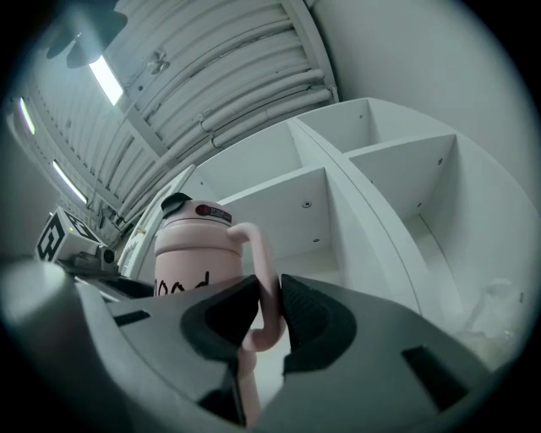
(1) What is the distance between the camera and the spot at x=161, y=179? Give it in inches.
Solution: Maybe 44.8 in.
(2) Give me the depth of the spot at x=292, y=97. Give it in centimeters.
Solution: 96.5 cm from the camera.
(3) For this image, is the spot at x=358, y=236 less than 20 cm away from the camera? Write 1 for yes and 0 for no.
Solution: 1
